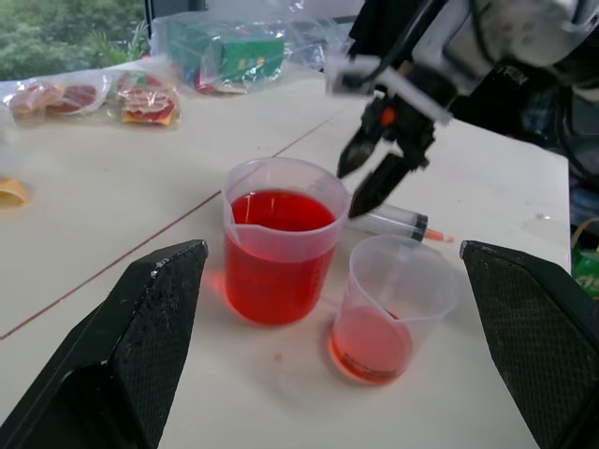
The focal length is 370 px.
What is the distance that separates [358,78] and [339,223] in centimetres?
10.5

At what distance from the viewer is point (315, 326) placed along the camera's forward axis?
0.943ft

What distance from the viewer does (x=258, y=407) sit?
0.234 metres

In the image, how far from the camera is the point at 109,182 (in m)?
0.394

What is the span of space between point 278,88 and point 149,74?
231 mm

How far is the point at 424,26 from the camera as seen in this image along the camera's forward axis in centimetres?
24.9

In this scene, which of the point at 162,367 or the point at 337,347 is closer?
the point at 162,367

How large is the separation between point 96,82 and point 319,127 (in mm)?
317

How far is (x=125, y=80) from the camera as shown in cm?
50.3

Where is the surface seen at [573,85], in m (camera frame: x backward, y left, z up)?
(-0.262, -0.195, 0.101)

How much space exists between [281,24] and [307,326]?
0.573 meters

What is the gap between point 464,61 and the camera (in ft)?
0.831

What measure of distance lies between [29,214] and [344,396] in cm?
32.0

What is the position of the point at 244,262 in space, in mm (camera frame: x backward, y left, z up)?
(-246, 37, -24)

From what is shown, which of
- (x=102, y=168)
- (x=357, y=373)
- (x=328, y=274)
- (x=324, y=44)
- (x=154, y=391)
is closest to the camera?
(x=154, y=391)

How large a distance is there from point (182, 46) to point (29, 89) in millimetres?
249

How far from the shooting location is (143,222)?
0.354m

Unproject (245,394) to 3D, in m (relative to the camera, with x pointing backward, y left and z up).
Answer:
(-0.240, 0.036, -0.110)

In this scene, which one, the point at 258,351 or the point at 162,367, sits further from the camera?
the point at 258,351

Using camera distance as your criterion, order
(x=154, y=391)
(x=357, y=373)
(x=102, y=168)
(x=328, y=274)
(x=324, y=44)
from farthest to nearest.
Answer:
(x=324, y=44) → (x=102, y=168) → (x=328, y=274) → (x=357, y=373) → (x=154, y=391)

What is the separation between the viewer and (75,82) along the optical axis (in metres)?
0.468

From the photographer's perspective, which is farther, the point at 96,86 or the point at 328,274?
the point at 96,86

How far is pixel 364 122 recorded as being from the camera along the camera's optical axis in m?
0.304
